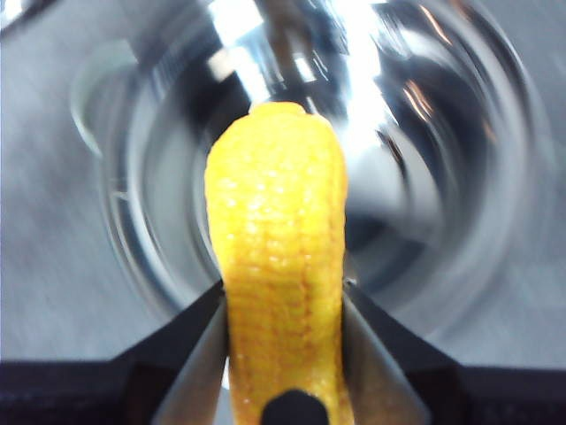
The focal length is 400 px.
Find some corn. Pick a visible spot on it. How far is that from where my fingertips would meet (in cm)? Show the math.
Where the fingertips would meet: at (289, 288), depth ≈ 13.4 cm
Corn: at (276, 181), depth ≈ 9.8 cm
Forward = object depth - fingertip depth = 9.8 - 13.4 = -3.6 cm
Right of the fingertips ≈ -0.3 cm
Down from the fingertips ≈ -3.3 cm
Distance = √(forward² + right² + down²) = √((-3.6)² + (-0.3)² + (-3.3)²) = 4.9 cm
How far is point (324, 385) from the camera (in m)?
0.105
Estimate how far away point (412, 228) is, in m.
0.305
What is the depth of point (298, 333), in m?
0.101
